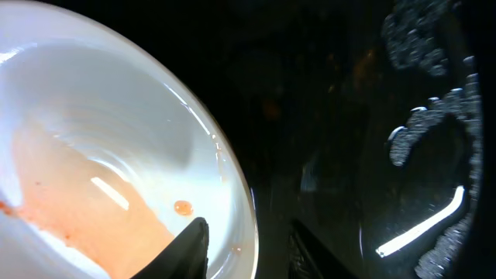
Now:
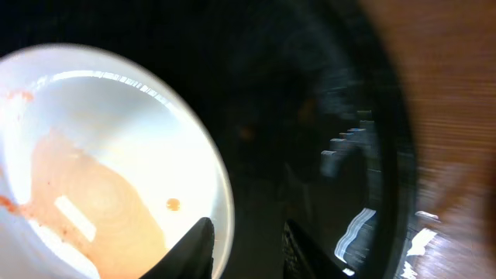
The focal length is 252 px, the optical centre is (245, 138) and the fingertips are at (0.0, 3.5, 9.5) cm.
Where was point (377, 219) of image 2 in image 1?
[469, 226]
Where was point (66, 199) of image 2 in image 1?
[61, 201]
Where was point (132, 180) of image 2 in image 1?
[131, 178]
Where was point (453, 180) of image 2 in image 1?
out of view
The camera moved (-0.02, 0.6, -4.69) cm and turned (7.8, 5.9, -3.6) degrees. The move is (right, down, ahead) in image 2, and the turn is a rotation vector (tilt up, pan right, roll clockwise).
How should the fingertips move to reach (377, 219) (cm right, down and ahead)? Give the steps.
Same point in image 1: (469, 226)
Lens distortion: small
Without the rotation = (469, 226) rotated by (-7.8, -5.9, 3.6) degrees = (431, 271)
Parallax in x = 431 − 377 = 54 px
Pixels from centre = 431 − 245 = 186 px
Depth = (focal length × move right − pixels from centre × move ahead) ÷ parallax = (252 × (-0.02) − 186 × (-4.69)) ÷ 54 = (-5.04 − (-872.34)) ÷ 54 = 867.3 ÷ 54 = 16.1 cm
Right of the camera = (x − centre x) × depth ÷ focal length = (377 − 245) × 16.1 ÷ 252 = 8.4 cm
Down from the camera = (y − centre y) × depth ÷ focal length = (219 − 138) × 16.1 ÷ 252 = 5.2 cm
Offset = (right, down, depth) − fingertips = (8.4, 5.2, 16.1) − (0.0, 3.5, 9.5) = (8.4, 1.7, 6.6) cm
Between the fingers? no
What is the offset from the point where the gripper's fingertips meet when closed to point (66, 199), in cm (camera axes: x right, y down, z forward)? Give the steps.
Same point in image 1: (61, 201)
Lens distortion: small
Without the rotation = (61, 201) rotated by (-7.8, -5.9, 3.6) degrees = (3, 232)
Parallax in x = 3 − 66 = -63 px
Pixels from centre = 3 − 245 = -242 px
Depth = (focal length × move right − pixels from centre × move ahead) ÷ parallax = (252 × (-0.02) − (-242) × (-4.69)) ÷ (-63) = (-5.04 − 1134.98) ÷ (-63) = -1140.02 ÷ (-63) = 18.1 cm
Right of the camera = (x − centre x) × depth ÷ focal length = (66 − 245) × 18.1 ÷ 252 = -12.9 cm
Down from the camera = (y − centre y) × depth ÷ focal length = (199 − 138) × 18.1 ÷ 252 = 4.4 cm
Offset = (right, down, depth) − fingertips = (-12.9, 4.4, 18.1) − (0.0, 3.5, 9.5) = (-12.9, 0.9, 8.6) cm
Between the fingers? no
